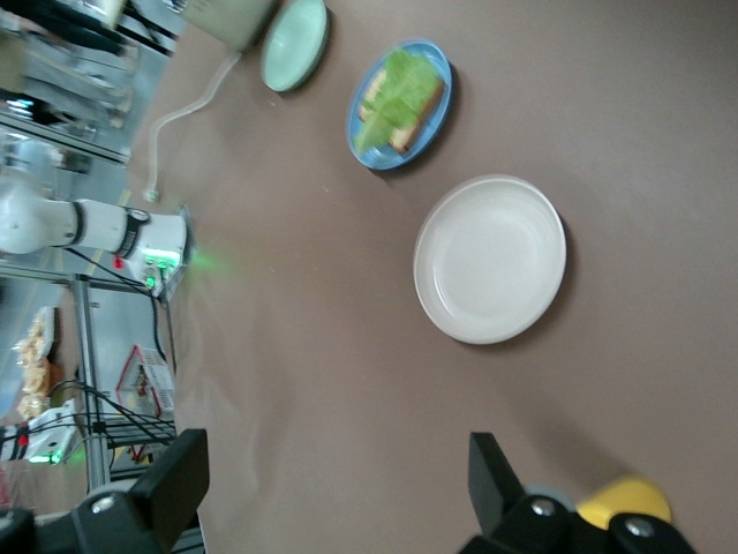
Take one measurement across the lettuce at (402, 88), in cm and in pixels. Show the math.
Actual size ≈ 14.7 cm
Edge pixels: (371, 147), (421, 55)
Apparent size = sqrt((421 - 371)^2 + (147 - 55)^2) = 105 px
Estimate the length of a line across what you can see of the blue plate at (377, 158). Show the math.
Actual size ≈ 19.6 cm
Edge pixels: (365, 165), (434, 45)
Apparent size = sqrt((434 - 365)^2 + (165 - 45)^2) = 138 px
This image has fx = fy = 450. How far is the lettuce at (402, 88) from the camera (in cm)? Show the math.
Distance from the camera = focal length * actual size / apparent size = 450 * 14.7 / 105 = 63.0 cm
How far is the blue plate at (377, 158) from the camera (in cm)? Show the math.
Distance from the camera = focal length * actual size / apparent size = 450 * 19.6 / 138 = 63.9 cm
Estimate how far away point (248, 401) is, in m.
0.85
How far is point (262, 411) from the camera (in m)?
0.81
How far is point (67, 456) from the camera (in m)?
1.54
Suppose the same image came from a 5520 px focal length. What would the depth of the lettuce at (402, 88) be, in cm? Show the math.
Distance from the camera = focal length * actual size / apparent size = 5520 * 14.7 / 105 = 772.8 cm
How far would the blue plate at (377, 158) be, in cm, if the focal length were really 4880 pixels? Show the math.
Distance from the camera = focal length * actual size / apparent size = 4880 * 19.6 / 138 = 693.1 cm
